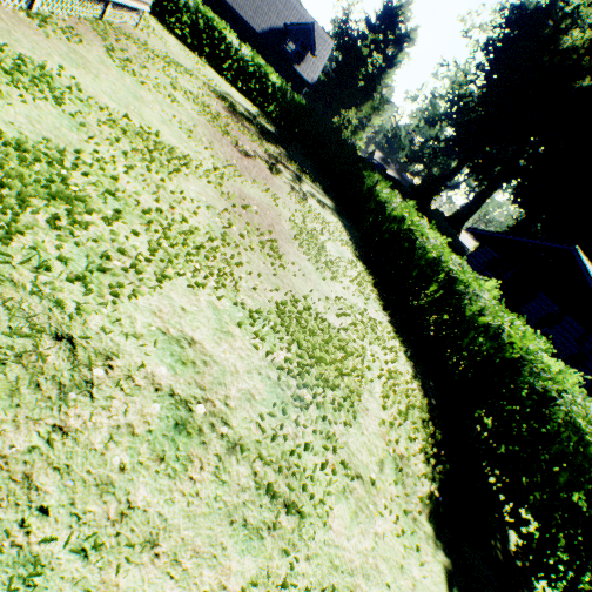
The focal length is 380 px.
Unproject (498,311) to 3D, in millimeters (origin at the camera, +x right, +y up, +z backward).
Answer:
(5092, -414, -9200)

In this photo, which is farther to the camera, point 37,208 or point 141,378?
point 37,208

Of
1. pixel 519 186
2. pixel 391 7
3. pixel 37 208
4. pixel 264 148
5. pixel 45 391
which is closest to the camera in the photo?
pixel 45 391

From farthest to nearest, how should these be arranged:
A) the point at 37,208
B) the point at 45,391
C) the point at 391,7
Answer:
the point at 391,7
the point at 37,208
the point at 45,391

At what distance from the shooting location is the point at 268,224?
29.9 ft

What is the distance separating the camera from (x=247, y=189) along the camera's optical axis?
10.5 metres

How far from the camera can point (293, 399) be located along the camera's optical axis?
4921mm

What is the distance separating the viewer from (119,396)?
350 cm

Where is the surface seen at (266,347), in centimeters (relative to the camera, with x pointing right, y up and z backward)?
(-41, -73, -528)

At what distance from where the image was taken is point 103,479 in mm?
3181

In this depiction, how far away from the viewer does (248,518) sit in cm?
378

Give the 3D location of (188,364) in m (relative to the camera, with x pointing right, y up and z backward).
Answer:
(-1.16, -0.76, -4.12)

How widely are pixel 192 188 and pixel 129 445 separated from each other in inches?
206

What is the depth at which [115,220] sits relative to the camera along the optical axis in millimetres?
4934

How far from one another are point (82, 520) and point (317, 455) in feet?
8.42

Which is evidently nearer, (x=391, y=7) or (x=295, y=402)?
(x=295, y=402)

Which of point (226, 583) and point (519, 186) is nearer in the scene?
point (226, 583)

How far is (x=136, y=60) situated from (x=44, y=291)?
1219 centimetres

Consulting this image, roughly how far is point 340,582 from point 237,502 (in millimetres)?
1632

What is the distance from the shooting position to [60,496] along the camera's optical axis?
297 cm

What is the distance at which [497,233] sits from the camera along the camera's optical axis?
65.0 feet

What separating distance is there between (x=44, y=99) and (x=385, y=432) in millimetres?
7754

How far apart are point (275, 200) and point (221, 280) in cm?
605
